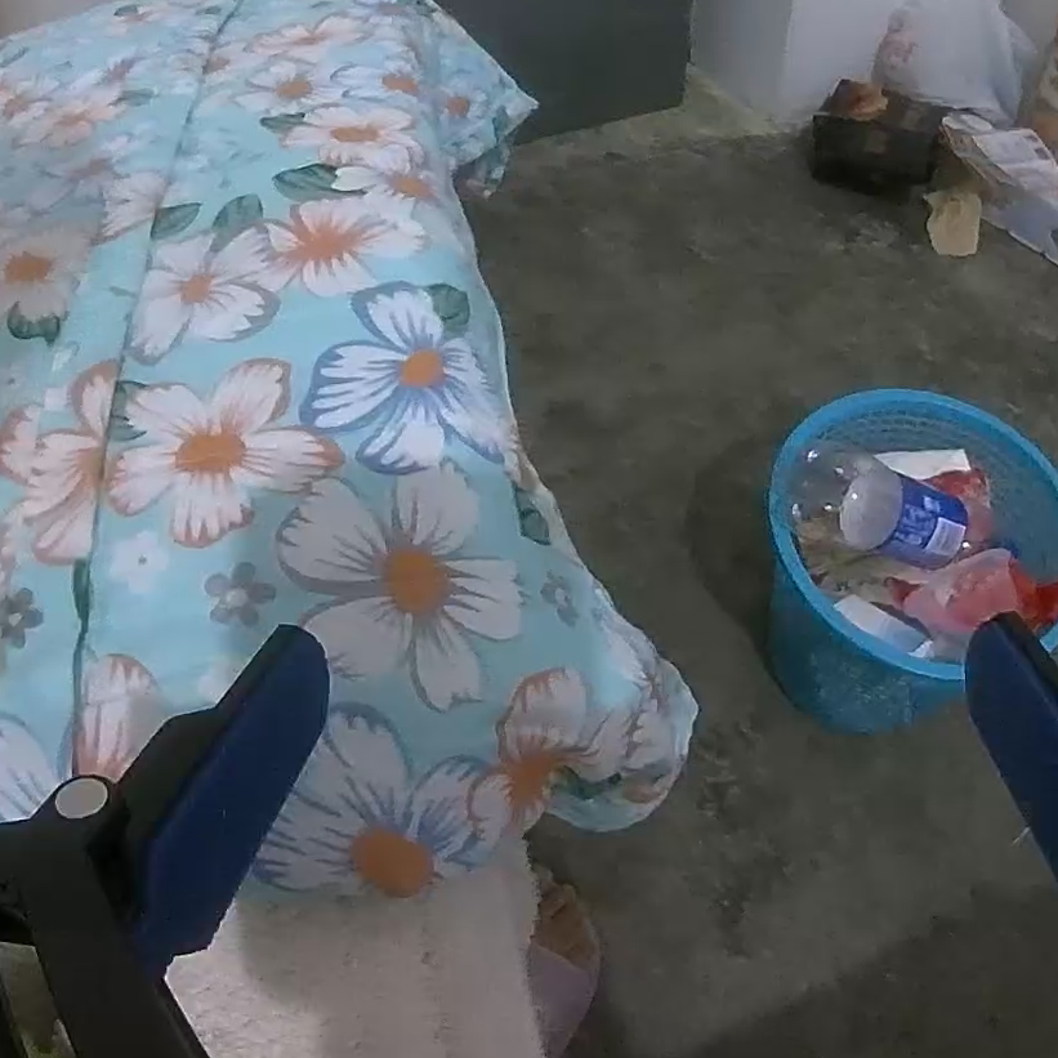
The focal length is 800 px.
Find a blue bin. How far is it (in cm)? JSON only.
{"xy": [839, 674], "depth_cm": 54.2}
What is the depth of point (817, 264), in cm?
108.3
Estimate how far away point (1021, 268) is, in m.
1.13
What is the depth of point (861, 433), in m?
0.62
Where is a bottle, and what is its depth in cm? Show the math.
Location: (882, 512)
Edges: (860, 552), (898, 474)
Apparent size = √((898 − 860)² + (552 − 474)²) = 87 px
True size ≈ 5.8 cm
Depth = focal length × true size / apparent size = 800 × 5.8 / 87 = 53.3 cm
